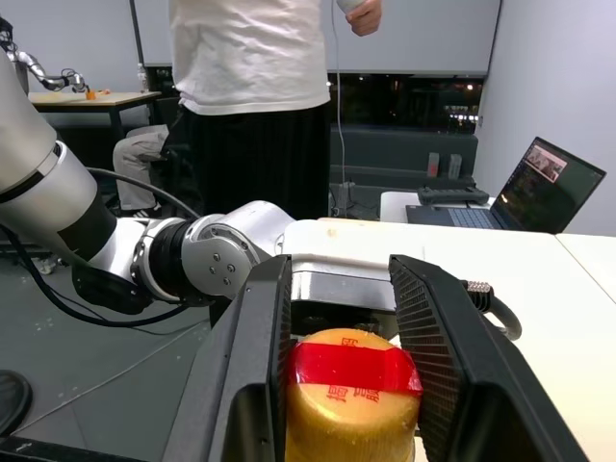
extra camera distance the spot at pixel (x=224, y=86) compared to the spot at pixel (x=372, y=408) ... 0.79 meters
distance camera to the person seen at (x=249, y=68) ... 0.85 meters
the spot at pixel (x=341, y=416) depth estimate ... 0.07 meters
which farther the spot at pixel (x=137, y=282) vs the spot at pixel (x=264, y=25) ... the spot at pixel (x=264, y=25)
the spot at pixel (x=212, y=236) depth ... 0.23 meters
